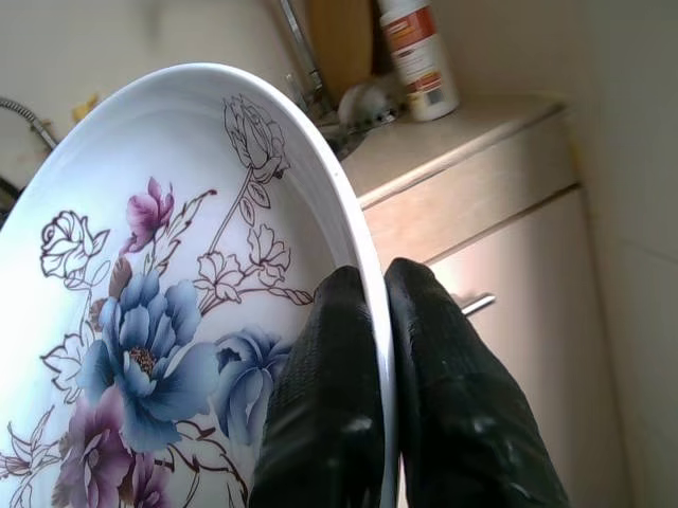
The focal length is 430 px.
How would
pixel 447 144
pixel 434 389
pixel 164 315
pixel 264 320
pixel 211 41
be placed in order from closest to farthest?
1. pixel 434 389
2. pixel 264 320
3. pixel 164 315
4. pixel 447 144
5. pixel 211 41

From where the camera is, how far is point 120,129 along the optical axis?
153 mm

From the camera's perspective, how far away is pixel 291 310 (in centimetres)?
11.8

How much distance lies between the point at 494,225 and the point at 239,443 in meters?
0.348

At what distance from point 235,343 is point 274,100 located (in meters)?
0.068

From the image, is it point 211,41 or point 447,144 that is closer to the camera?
point 447,144

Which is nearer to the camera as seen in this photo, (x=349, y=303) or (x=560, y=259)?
(x=349, y=303)

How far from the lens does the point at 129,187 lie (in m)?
0.163

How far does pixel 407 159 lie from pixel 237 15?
0.650 meters

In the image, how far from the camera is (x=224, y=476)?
11.9 centimetres

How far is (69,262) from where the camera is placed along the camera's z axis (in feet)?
0.572

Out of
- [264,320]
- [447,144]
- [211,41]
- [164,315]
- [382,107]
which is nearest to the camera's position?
[264,320]

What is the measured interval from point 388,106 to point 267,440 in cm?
58.7

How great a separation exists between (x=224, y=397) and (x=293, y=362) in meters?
0.067

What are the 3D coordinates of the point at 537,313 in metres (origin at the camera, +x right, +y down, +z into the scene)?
(0.213, 0.069, 0.457)

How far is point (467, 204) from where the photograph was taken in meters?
0.393

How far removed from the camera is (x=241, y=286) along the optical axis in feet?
0.422

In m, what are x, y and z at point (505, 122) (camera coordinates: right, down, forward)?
(0.147, -0.112, 0.375)

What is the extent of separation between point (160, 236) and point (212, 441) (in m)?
0.074

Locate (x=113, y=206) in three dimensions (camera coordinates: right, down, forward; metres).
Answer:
(-0.088, -0.017, 0.167)

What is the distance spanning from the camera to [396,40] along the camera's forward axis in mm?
469

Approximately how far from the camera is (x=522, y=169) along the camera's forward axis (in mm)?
394

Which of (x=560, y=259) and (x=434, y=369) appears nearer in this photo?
(x=434, y=369)
